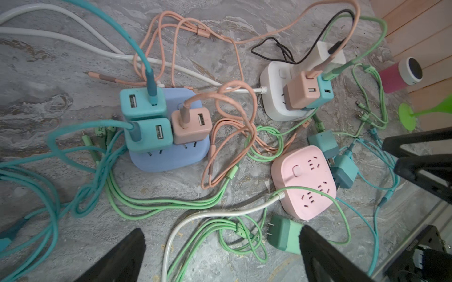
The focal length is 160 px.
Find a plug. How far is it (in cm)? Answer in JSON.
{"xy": [192, 125], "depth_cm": 16.1}
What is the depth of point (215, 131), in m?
0.243
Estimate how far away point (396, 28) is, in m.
0.496
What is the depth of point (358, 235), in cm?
30.6
